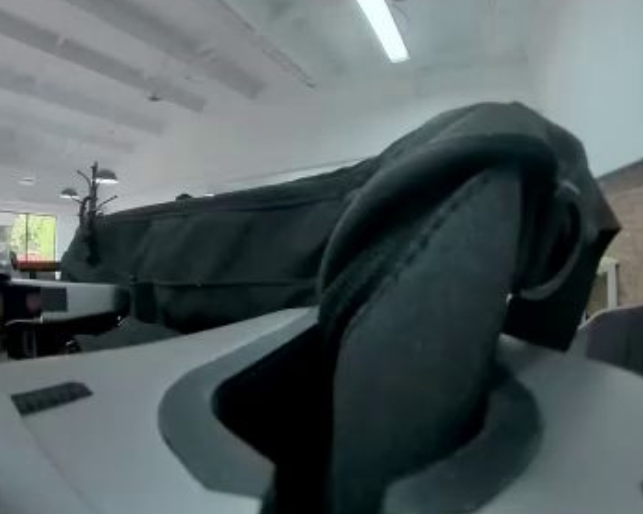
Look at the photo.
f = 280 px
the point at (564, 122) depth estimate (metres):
1.70
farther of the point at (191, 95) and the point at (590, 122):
point at (191, 95)
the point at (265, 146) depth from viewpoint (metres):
3.84
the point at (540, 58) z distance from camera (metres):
1.71
